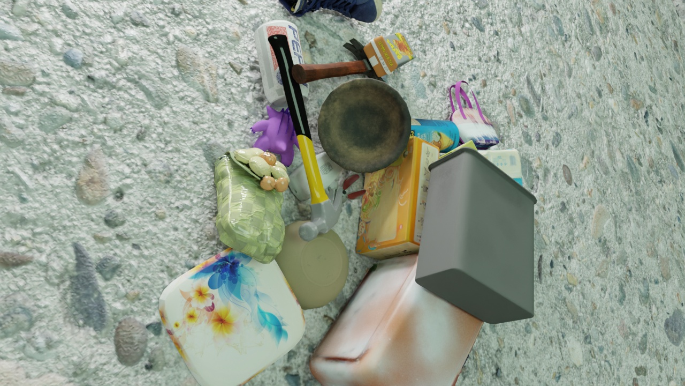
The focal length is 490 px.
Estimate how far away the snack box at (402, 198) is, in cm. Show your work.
Opposite edges: (411, 136), (384, 259)
Physical span ~ 22.9 cm
Apparent span = sqrt((411 - 384)**2 + (259 - 136)**2) = 126 px
Distance from the camera = focal length * physical span / apparent span = 490 * 22.9 / 126 = 89.1 cm
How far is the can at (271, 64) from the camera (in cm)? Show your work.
Opposite edges: (270, 20), (286, 107)
Physical span ~ 15.3 cm
Apparent span = sqrt((286 - 270)**2 + (107 - 20)**2) = 88 px
Distance from the camera = focal length * physical span / apparent span = 490 * 15.3 / 88 = 85.2 cm
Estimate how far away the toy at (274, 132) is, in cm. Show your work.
Opposite edges: (287, 108), (286, 166)
Physical span ~ 9.9 cm
Apparent span = sqrt((287 - 286)**2 + (166 - 108)**2) = 58 px
Distance from the camera = focal length * physical span / apparent span = 490 * 9.9 / 58 = 83.6 cm
